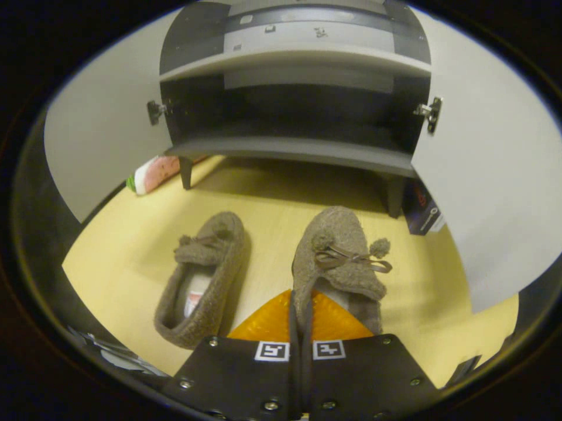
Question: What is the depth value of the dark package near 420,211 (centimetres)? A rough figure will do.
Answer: 26 cm

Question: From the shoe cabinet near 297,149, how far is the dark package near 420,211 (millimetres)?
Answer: 241 mm

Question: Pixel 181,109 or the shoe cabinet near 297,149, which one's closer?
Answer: The shoe cabinet near 297,149

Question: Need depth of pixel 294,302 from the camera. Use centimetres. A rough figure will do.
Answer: 12 cm

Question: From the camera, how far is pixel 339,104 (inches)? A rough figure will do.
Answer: 18 in

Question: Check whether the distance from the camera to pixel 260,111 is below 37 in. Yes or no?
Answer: Yes

